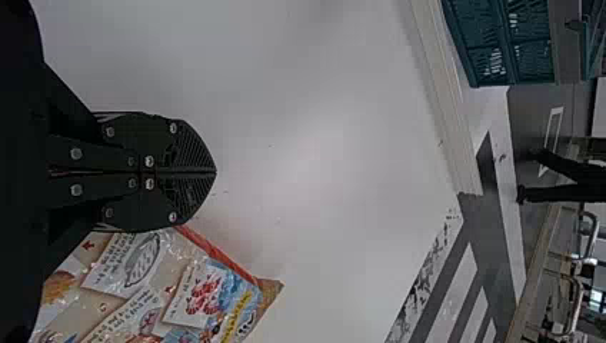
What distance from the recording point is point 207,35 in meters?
0.224

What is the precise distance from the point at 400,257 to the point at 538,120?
5.022 meters

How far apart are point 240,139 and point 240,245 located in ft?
0.301

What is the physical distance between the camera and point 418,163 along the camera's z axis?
468mm

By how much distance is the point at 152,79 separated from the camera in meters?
0.203

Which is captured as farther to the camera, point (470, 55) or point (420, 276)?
point (420, 276)

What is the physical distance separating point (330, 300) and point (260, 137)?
218mm

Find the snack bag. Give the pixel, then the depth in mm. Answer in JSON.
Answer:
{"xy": [207, 293], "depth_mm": 213}

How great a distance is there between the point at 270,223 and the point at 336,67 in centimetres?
17.2

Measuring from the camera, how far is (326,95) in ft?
1.038

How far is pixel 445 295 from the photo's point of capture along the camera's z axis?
2.761 meters

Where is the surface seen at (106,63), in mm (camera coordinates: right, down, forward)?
(-120, -64, 184)

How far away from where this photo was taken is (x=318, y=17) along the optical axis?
0.295 m

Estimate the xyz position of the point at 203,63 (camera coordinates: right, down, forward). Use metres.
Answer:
(-0.076, -0.078, 0.225)

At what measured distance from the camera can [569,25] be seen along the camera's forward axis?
38.4cm

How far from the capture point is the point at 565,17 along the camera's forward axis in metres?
0.376

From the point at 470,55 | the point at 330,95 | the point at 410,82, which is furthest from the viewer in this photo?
the point at 470,55

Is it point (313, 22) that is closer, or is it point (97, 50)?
point (97, 50)
